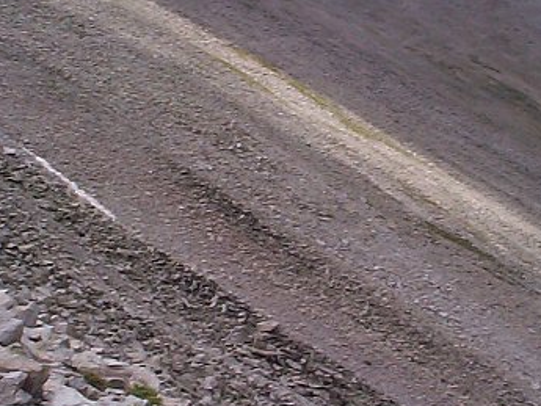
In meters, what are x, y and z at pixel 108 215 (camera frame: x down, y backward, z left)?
(0.25, -17.52, 3.34)

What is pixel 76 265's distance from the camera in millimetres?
14868

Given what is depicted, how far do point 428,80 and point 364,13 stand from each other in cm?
2703

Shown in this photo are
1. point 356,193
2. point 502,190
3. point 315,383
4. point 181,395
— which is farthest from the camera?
point 502,190

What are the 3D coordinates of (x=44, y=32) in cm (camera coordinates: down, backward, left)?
(-519, -2536, 685)

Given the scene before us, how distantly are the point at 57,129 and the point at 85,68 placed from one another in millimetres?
4323

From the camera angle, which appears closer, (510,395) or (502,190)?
(510,395)

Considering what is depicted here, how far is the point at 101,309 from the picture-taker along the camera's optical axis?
45.0 feet

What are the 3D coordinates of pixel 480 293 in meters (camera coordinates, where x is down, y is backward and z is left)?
(2.33, -21.65, -5.41)

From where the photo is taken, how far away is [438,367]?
17824mm

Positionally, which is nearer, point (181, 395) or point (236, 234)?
point (181, 395)

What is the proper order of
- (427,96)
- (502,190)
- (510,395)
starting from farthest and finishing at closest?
(427,96), (502,190), (510,395)

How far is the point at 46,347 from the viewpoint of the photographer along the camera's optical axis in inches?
432

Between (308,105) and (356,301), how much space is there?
1296 cm

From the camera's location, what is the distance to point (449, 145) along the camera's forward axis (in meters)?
35.4

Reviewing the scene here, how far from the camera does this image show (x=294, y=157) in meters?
24.0

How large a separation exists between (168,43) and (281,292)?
46.3 ft

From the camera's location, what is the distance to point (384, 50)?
4953 centimetres

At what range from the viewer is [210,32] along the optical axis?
34.4 metres

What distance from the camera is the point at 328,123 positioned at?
29013 mm

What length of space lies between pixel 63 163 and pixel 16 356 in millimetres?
9877

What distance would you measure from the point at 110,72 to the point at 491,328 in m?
12.8

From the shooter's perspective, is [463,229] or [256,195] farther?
[463,229]
